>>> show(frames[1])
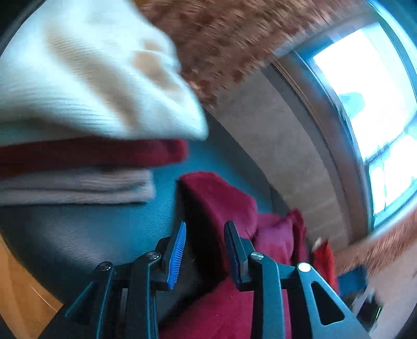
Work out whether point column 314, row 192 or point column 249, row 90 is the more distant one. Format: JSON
{"result": "point column 314, row 192"}
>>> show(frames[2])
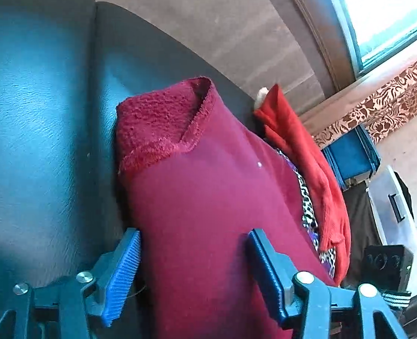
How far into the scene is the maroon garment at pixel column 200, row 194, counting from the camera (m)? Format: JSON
{"result_m": 0.128}
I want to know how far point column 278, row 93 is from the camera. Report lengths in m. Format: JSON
{"result_m": 0.515}
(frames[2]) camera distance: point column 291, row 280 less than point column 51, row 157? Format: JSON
{"result": true}
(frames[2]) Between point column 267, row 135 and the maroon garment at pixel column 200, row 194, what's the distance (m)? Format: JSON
{"result_m": 0.380}
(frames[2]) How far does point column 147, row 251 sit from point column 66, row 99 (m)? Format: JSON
{"result_m": 0.134}
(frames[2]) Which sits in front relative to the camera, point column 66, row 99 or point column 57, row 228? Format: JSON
{"result": "point column 57, row 228"}
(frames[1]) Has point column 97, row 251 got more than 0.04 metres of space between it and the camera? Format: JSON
{"result": true}
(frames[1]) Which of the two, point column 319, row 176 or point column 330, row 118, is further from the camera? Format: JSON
{"result": "point column 319, row 176"}
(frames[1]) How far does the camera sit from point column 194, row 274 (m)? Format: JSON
{"result_m": 0.165}
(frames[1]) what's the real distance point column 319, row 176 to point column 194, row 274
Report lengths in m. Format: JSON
{"result_m": 0.777}
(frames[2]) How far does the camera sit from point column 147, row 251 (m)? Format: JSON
{"result_m": 0.113}
